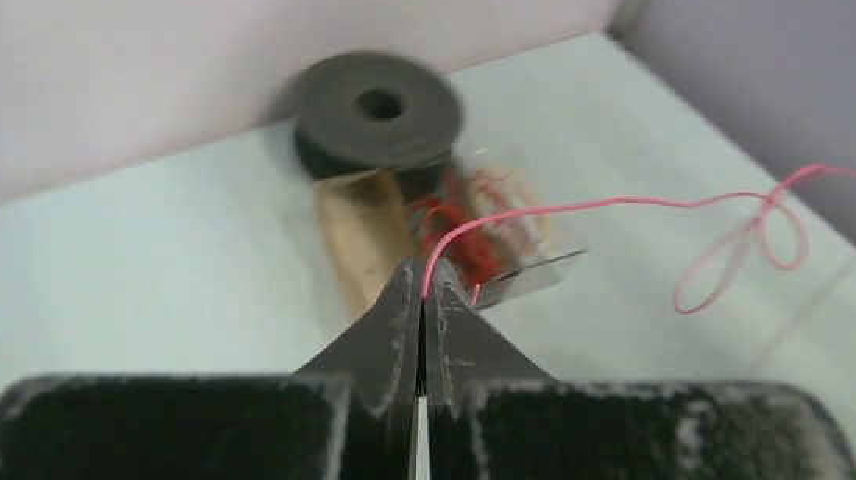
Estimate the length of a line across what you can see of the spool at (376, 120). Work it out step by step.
Physical span ≈ 18.3 cm
Endpoints: (298, 106), (457, 136)
Apparent span = √((457 - 298)² + (136 - 106)²) = 162 px
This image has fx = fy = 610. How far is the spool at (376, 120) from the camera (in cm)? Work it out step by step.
Depth = focal length · physical span / apparent span = 610 · 18.3 / 162 = 68.9 cm
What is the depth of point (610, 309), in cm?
66.4
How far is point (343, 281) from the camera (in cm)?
60.3
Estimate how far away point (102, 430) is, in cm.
3.3
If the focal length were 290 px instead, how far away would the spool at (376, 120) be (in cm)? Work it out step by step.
Depth = focal length · physical span / apparent span = 290 · 18.3 / 162 = 32.8 cm
